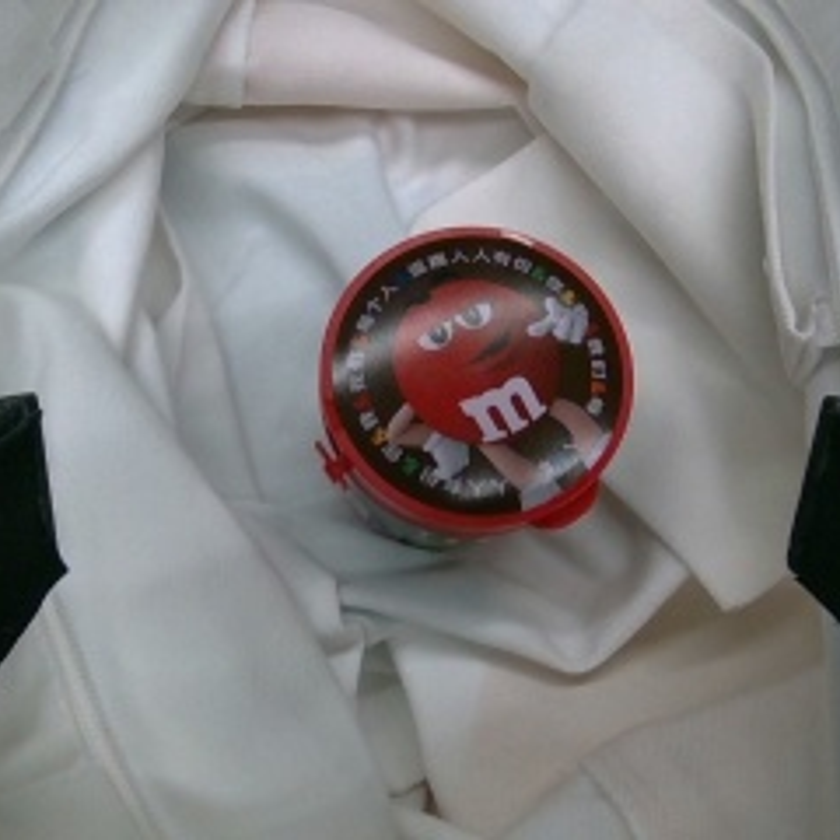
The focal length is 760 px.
Is the pixel column number of the white cloth tote bag at x=281, y=677 lower than that of the image's centre column?
[A] no [B] yes
B
Between saying the white cloth tote bag at x=281, y=677 is on the photo's right and saying it is on the photo's left, which is the mistake, the first or the second?
[A] the first [B] the second
A
